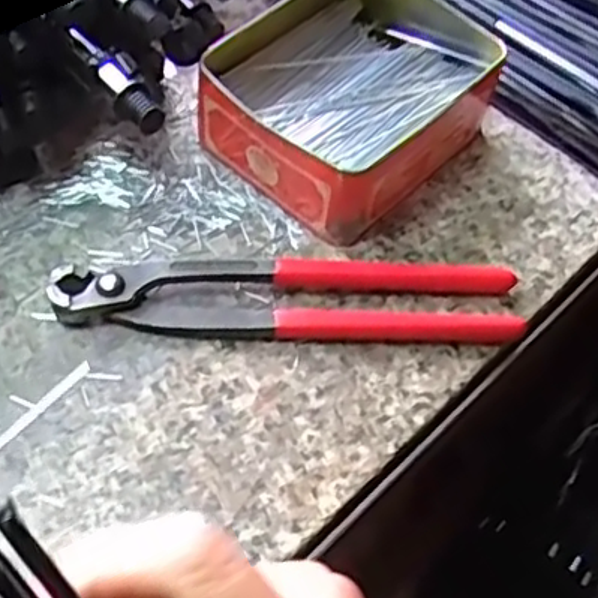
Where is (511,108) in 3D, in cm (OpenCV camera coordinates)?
(10.9, -9.8, 45.5)

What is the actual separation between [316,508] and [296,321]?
79 mm

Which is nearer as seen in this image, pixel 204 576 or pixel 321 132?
pixel 204 576

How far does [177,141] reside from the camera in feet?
1.395

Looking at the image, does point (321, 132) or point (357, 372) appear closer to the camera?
point (357, 372)

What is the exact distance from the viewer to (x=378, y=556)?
1.026m

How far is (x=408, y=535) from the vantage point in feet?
3.351

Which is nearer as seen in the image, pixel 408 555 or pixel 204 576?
pixel 204 576

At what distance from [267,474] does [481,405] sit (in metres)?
0.665

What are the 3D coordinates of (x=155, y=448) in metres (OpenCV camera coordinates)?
(-0.056, 0.058, 0.335)

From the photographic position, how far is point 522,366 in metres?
0.927

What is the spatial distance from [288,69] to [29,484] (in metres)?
0.228

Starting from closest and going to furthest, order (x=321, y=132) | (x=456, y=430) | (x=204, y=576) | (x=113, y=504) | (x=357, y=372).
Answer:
(x=204, y=576), (x=113, y=504), (x=357, y=372), (x=321, y=132), (x=456, y=430)

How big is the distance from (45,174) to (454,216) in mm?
192

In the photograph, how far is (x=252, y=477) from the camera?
332 mm

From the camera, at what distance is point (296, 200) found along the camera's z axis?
0.400 m

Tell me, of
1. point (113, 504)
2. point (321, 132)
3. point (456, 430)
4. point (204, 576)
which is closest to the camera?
point (204, 576)

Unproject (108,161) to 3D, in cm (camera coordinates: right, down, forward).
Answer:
(-9.0, -6.5, 41.2)

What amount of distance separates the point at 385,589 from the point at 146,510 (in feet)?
2.542

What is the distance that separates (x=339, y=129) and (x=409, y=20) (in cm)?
8.0

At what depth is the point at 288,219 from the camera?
1.318 feet

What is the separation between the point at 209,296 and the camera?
1.232 ft

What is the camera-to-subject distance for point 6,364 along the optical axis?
349mm
